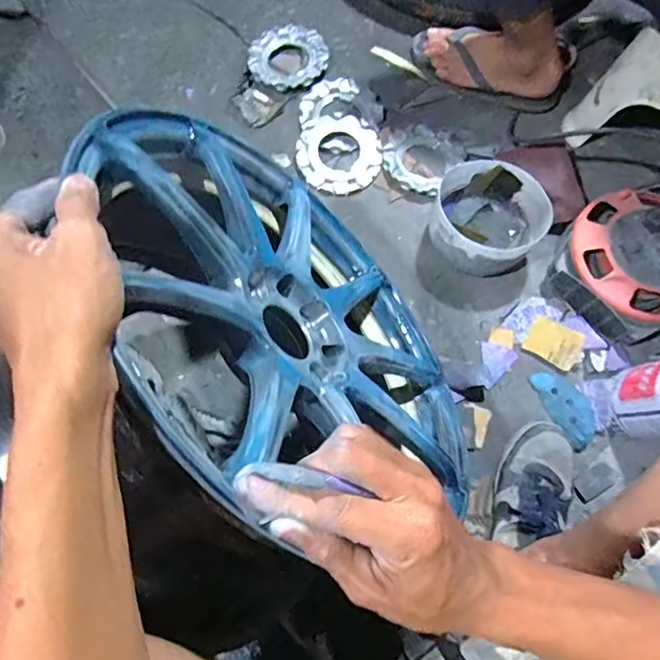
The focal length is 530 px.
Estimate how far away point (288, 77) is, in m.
0.91
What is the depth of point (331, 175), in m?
0.85
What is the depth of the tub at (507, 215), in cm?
78.9
